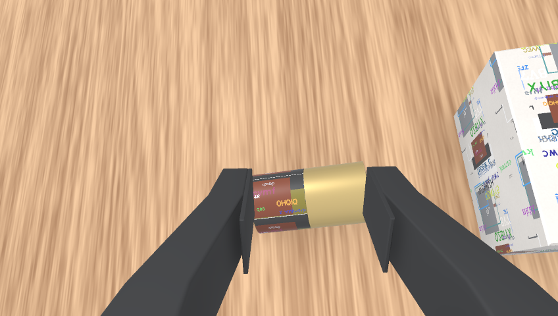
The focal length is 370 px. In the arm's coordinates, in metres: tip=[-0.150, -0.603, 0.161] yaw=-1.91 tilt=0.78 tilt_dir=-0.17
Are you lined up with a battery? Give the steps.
Battery: at (309, 197)
Where the gripper would land if lowered vertically: (323, 221)
Gap right in the picture ≈ -0.006 m
Gap up in the picture ≈ 0.011 m
Picture right, in the arm's axes = (cos(yaw), sin(yaw)) = (cos(-1.91), sin(-1.91)) = (-0.333, -0.943)
Picture up, in the arm's axes = (-sin(yaw), cos(yaw)) = (0.943, -0.333)
Move = gap right × picture right + gap up × picture up = -0.006 × (-0.333, -0.943) + 0.011 × (0.943, -0.333) = (0.012, 0.002) m
Target = tip + move = (-0.150, -0.603) + (0.012, 0.002) = (-0.138, -0.601) m
Length of the move = √(0.012² + 0.002²) = 0.012 m
Lined up (within 0.02 m)? 0.012 < 0.02, so yes
